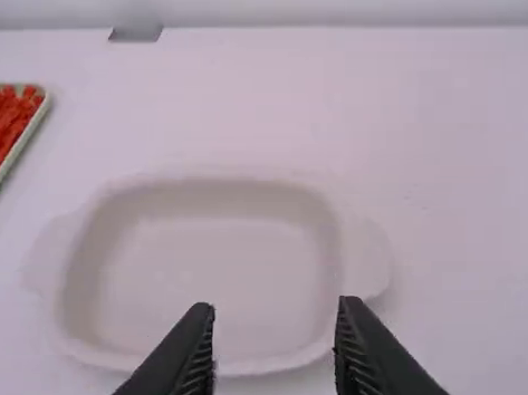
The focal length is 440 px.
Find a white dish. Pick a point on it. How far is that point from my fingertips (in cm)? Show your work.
Where the fingertips would meet: at (278, 324), depth ≈ 9.5 cm
White dish: at (267, 248), depth ≈ 33.0 cm
Forward = object depth − fingertip depth = 33.0 − 9.5 = 23.5 cm
Right of the fingertips ≈ -0.6 cm
Down from the fingertips ≈ 2.9 cm
Distance = √(forward² + right² + down²) = √(23.5² + (-0.6)² + 2.9²) = 23.7 cm
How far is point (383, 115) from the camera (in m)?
0.425
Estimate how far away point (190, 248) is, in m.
0.334
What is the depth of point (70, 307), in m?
0.281
